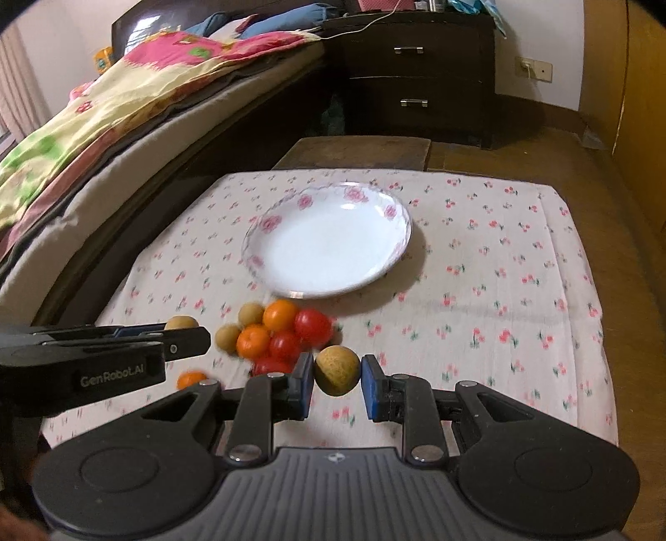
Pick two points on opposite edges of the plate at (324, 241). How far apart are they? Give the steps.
Physical span ≈ 18.7 cm
Edges: (242, 253), (411, 228)
Span in pixels = √((411 - 242)² + (253 - 228)²) = 171 px
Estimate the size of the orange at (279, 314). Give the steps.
Physical span ≈ 3.1 cm
Edges: (274, 331), (285, 300)
Span in pixels = √((285 - 274)² + (331 - 300)²) = 33 px
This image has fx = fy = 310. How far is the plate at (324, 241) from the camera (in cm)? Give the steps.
Distance from the camera = focal length · physical span / span in pixels = 310 · 18.7 / 171 = 33.9 cm
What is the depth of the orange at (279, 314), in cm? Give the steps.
Distance from the camera = focal length · physical span / span in pixels = 310 · 3.1 / 33 = 29.1 cm
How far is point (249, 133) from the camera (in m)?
0.639
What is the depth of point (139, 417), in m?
0.062
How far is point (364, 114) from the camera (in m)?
1.025
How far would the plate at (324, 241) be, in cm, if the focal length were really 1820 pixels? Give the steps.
Distance from the camera = focal length · physical span / span in pixels = 1820 · 18.7 / 171 = 199.0 cm
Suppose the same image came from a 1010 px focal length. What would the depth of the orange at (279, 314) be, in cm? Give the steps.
Distance from the camera = focal length · physical span / span in pixels = 1010 · 3.1 / 33 = 94.9 cm
